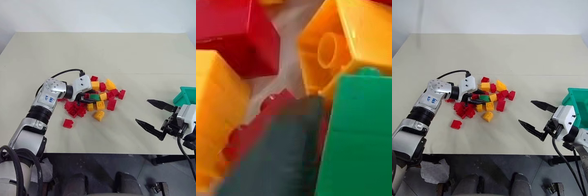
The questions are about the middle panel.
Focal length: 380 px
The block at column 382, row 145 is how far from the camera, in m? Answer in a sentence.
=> The distance from the camera to the block at column 382, row 145 is 0.095m.
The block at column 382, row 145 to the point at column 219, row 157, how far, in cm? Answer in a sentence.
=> As the crow flies, the block at column 382, row 145 to the point at column 219, row 157 is 6.1cm.
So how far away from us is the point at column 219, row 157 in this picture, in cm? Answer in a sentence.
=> The point at column 219, row 157 appears at a camera distance of 13.4cm.
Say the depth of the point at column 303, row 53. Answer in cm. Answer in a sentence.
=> The range from the camera to the point at column 303, row 53 is 14.2cm.
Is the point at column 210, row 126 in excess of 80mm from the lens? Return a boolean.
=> True
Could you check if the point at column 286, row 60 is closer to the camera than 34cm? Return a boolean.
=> True
